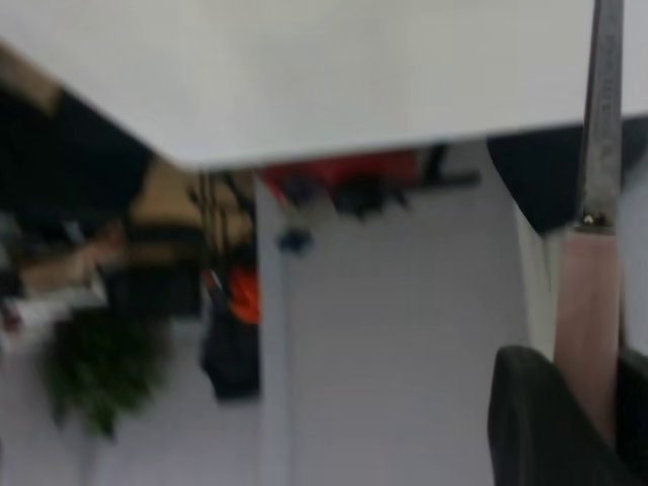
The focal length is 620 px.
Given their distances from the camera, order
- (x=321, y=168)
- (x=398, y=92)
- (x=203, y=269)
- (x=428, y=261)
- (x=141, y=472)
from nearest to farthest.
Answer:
(x=398, y=92), (x=321, y=168), (x=428, y=261), (x=203, y=269), (x=141, y=472)

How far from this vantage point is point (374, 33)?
469mm

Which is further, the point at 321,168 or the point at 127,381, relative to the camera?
the point at 127,381

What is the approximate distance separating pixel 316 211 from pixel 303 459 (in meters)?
0.633

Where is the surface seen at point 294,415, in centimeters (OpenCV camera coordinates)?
(-9.3, 42.2, 158.3)

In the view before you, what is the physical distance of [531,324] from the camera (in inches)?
57.95

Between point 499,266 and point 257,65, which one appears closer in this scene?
point 257,65

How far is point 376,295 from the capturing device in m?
1.574

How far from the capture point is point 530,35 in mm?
487

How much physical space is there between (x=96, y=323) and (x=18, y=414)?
1.138 meters

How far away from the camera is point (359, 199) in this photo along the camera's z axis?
141.0 cm

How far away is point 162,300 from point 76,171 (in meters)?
1.898

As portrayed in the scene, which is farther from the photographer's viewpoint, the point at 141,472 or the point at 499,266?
the point at 141,472

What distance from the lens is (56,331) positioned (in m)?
5.970

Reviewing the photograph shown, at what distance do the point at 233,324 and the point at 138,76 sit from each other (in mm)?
3429

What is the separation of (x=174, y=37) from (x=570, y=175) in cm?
84.7

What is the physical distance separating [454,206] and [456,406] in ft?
1.622

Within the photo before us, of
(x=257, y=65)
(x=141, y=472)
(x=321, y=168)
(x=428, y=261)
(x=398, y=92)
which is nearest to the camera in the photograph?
(x=257, y=65)

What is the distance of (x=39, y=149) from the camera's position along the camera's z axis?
1.228 meters

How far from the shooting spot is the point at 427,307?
60.96 inches

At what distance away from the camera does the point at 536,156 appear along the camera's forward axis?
44.68 inches

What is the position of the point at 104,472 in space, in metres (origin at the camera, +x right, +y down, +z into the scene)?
(-2.143, 2.113, 5.950)

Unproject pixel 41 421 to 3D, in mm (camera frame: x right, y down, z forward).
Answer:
(-2773, 1646, 6004)
